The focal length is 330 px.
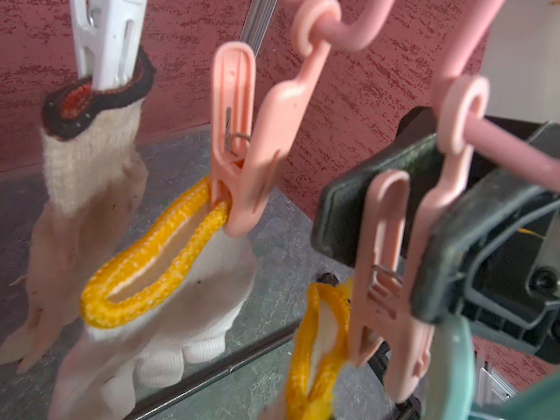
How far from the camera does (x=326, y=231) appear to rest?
0.241 ft

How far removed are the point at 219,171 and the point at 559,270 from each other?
4.28 inches

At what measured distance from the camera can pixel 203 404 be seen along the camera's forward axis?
1.297ft

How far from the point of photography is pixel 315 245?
7.5cm

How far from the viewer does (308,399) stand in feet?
0.255

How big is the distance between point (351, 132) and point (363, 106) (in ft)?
0.177

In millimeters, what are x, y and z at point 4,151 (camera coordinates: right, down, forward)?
(-375, -73, 491)

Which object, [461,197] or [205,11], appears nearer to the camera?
[461,197]

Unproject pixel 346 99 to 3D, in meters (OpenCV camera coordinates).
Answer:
(0.136, -0.204, 0.660)

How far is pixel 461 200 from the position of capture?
0.060 meters

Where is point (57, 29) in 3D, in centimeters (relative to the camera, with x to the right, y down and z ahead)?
(-26.8, -20.3, 43.9)

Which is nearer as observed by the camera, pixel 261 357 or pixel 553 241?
pixel 553 241

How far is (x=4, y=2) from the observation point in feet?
1.260

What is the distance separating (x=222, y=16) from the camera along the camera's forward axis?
25.01 inches

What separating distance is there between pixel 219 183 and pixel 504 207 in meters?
0.083

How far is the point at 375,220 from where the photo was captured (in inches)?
2.92

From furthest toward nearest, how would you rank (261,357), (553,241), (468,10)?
(261,357) > (553,241) > (468,10)

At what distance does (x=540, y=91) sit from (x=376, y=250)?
0.302 ft

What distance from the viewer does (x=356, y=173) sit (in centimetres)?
7.5

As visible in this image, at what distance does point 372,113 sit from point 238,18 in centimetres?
31.6

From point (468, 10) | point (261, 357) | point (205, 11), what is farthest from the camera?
point (205, 11)
